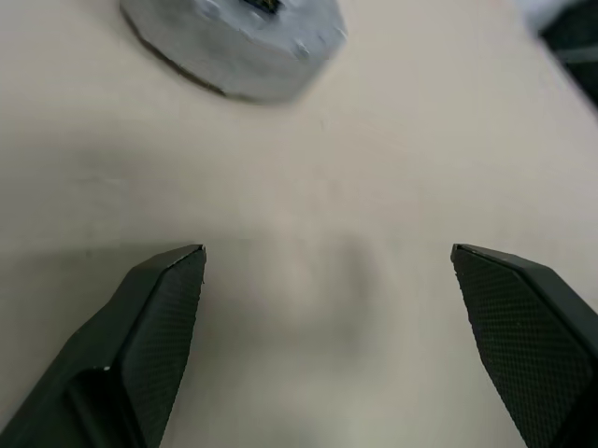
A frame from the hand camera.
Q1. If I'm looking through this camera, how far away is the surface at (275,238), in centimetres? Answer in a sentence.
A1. Looking through the camera, the surface at (275,238) is about 12.5 cm away.

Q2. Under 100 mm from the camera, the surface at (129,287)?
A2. Yes.

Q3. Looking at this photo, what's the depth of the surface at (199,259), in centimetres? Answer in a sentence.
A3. From where the picture was taken, the surface at (199,259) is about 9.2 cm away.

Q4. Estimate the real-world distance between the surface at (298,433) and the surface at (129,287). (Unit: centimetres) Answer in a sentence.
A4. In the real scene, the surface at (298,433) and the surface at (129,287) are separated by 5.7 cm, point to point.

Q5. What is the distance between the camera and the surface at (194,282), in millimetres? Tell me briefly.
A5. The surface at (194,282) is at a depth of 88 mm.

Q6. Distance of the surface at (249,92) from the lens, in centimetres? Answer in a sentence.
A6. The camera is separated from the surface at (249,92) by 13.3 cm.

